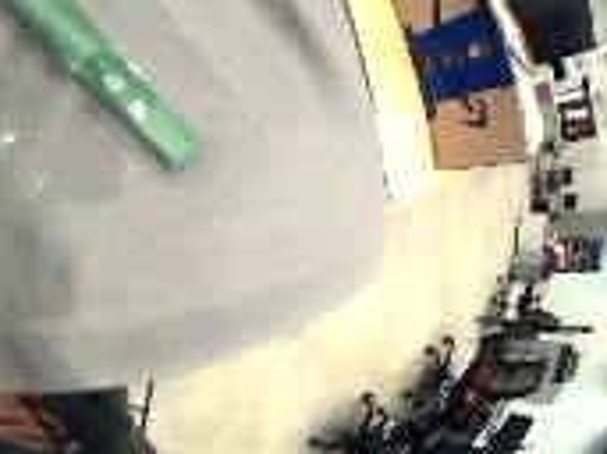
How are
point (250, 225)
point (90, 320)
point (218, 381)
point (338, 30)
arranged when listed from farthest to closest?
point (218, 381) → point (338, 30) → point (250, 225) → point (90, 320)

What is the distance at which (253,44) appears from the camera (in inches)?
7.41

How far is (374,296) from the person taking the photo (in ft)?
4.703

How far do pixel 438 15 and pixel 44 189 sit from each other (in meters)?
0.571

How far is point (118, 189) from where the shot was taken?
13.8cm

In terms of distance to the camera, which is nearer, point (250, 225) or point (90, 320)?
point (90, 320)

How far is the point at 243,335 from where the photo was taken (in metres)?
0.211

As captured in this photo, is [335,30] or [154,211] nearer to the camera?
[154,211]

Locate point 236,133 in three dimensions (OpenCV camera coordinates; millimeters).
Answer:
(-47, -68, 187)

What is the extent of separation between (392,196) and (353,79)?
175 mm

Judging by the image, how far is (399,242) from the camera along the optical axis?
1512 millimetres

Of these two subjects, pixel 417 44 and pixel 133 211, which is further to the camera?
pixel 417 44

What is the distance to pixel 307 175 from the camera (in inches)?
9.28

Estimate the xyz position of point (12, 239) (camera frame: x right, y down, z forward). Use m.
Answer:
(-0.157, 0.018, 0.098)

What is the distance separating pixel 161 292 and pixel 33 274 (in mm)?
81

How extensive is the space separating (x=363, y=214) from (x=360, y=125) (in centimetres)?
9.0

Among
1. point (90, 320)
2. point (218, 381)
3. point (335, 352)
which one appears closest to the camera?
point (90, 320)

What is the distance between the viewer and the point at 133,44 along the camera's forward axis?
12.7 cm

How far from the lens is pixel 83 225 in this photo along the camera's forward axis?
0.126m

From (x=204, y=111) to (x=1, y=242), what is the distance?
15.7cm

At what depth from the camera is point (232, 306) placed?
0.659 feet

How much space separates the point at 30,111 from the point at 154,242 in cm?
11.3

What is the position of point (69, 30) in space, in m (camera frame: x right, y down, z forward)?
(-0.131, -0.111, 0.091)
